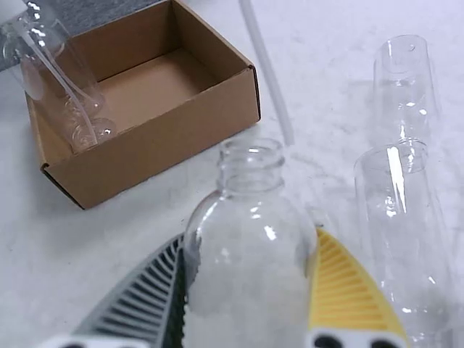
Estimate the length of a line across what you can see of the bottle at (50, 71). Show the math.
Real size ≈ 4.6 cm
Edge pixels: (24, 88), (78, 55)
Size in pixels = √((78 − 24)² + (88 − 55)²) = 63 px
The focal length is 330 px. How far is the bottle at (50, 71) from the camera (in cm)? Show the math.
Distance from the camera = focal length × real size ÷ size in pixels = 330 × 4.6 ÷ 63 = 24.1 cm
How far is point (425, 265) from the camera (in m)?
0.188
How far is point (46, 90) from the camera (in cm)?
24.6
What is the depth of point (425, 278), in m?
0.183
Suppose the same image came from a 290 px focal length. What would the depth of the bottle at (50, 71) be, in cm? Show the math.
Distance from the camera = focal length × real size ÷ size in pixels = 290 × 4.6 ÷ 63 = 21.2 cm
